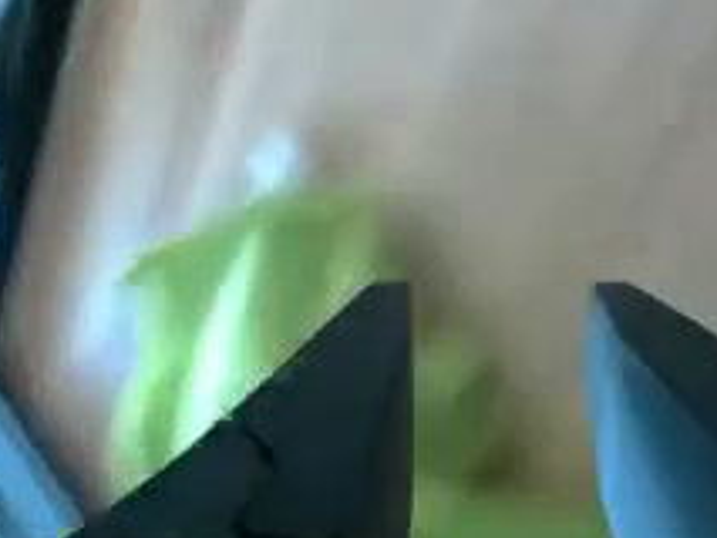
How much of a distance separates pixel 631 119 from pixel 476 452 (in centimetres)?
9.9

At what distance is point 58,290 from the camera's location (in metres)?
0.452

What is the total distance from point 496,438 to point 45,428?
24.3 cm

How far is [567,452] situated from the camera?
276mm

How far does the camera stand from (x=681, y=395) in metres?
0.079

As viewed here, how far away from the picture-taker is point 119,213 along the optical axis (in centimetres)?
41.3

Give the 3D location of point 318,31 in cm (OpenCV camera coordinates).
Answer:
(-1.2, -7.2, 32.4)

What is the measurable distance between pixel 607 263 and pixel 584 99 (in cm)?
4.0

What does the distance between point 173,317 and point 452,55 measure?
0.414ft

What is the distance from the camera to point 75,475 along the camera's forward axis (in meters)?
0.455

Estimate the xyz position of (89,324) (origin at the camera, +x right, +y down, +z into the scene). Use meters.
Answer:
(-0.104, 0.020, 0.436)

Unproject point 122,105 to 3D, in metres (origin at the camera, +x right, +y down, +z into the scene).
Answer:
(-0.087, -0.061, 0.405)

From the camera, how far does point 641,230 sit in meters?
0.252

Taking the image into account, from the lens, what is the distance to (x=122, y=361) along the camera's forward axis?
0.420 metres

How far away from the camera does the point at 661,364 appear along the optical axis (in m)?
0.085

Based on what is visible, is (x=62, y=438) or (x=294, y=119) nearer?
(x=294, y=119)

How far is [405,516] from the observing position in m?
0.095

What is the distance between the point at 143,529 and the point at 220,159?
12.13 inches

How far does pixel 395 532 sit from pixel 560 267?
0.193 meters
